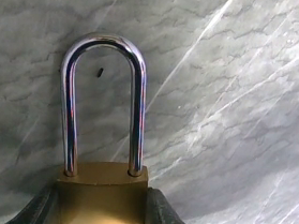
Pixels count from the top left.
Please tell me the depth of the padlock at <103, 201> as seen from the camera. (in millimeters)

122 millimeters

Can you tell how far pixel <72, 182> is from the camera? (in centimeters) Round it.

13 centimeters

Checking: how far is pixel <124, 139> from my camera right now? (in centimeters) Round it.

15 centimeters

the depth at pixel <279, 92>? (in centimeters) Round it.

20 centimeters

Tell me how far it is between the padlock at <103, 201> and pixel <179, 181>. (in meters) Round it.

0.08 meters

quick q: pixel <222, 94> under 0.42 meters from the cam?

yes

